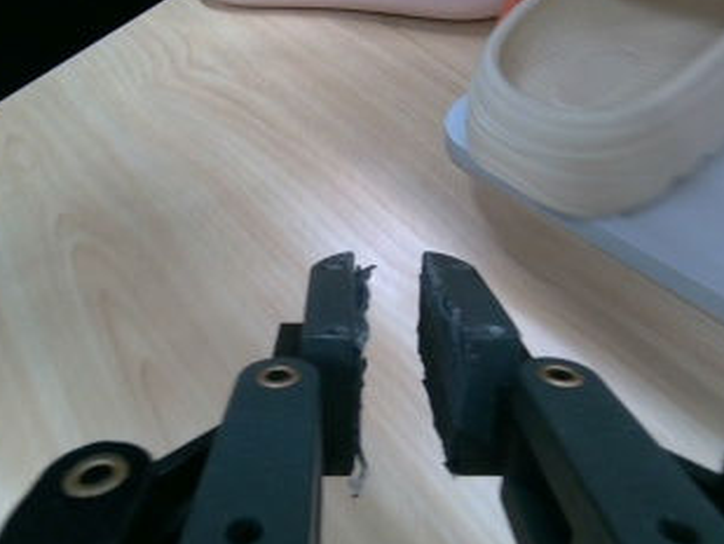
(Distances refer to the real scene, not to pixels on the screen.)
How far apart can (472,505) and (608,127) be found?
0.13 meters

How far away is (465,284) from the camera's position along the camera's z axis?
0.305ft

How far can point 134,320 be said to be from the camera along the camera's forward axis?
23.1 centimetres

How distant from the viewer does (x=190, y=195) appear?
266mm

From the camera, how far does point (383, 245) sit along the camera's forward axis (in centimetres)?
22.7

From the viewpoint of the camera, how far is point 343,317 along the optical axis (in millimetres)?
82

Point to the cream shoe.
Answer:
(626,94)

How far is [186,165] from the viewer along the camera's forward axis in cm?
27.8

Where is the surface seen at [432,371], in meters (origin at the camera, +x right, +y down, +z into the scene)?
(0.013, 0.018, 0.094)

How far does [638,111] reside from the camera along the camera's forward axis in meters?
0.16

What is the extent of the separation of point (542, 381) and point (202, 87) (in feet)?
0.98

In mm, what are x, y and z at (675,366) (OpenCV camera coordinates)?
(109, 33, 179)

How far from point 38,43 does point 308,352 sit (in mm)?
429

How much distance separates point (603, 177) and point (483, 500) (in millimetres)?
118

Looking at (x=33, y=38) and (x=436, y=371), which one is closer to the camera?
(x=436, y=371)

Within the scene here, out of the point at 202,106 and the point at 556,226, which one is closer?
the point at 556,226

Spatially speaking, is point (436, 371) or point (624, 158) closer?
point (436, 371)

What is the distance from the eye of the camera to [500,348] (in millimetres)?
77
